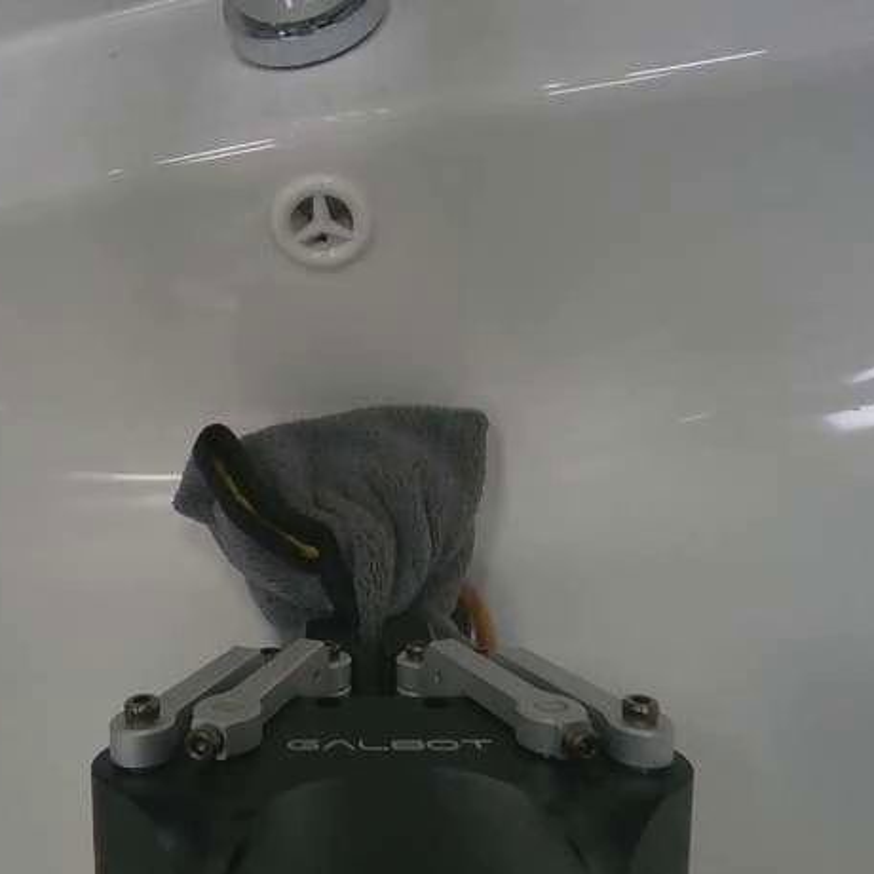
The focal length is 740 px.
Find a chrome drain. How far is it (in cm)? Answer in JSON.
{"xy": [322, 213], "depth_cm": 20.7}
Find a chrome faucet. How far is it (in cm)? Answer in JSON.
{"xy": [274, 33], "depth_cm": 21.1}
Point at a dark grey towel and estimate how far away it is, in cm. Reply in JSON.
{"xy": [388, 475], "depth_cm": 19.6}
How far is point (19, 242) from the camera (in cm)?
22.1
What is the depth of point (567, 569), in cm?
23.7
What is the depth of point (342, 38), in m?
0.21
